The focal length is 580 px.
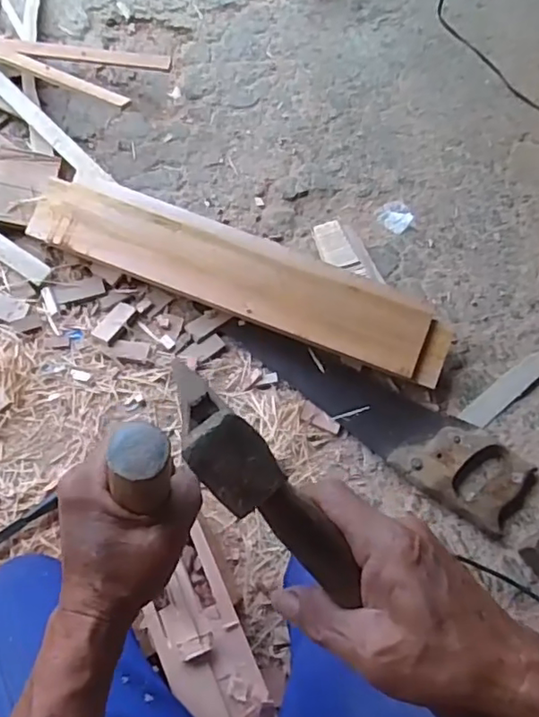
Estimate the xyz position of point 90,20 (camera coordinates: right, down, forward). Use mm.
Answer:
(-337, -639, 1089)

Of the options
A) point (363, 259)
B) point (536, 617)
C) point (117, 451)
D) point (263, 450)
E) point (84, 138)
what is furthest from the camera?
point (84, 138)

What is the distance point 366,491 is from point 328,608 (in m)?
0.483

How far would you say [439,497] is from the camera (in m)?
0.747

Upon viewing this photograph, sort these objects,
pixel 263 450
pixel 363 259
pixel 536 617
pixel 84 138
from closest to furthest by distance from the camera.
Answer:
pixel 263 450 < pixel 536 617 < pixel 363 259 < pixel 84 138

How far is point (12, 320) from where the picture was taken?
800 mm

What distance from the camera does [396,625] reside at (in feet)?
0.907

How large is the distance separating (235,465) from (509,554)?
0.621m

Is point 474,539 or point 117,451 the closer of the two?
point 117,451

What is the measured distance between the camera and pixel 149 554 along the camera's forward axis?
1.104 ft

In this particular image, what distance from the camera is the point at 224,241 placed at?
819mm

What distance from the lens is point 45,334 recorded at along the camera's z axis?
80.0 centimetres

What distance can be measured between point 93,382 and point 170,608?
35.8 centimetres

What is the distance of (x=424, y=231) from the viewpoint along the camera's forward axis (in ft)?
3.101

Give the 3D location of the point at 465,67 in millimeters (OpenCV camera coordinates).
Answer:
(370, -551, 1092)

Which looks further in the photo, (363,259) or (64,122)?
(64,122)

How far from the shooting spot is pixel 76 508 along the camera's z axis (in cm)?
34.0

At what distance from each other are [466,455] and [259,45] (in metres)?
0.839

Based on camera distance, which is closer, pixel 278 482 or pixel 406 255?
pixel 278 482

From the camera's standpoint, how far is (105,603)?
1.098 ft

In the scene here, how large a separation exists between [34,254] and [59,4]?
0.566 meters

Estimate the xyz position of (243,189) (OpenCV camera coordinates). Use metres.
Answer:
(-0.044, -0.281, 0.955)
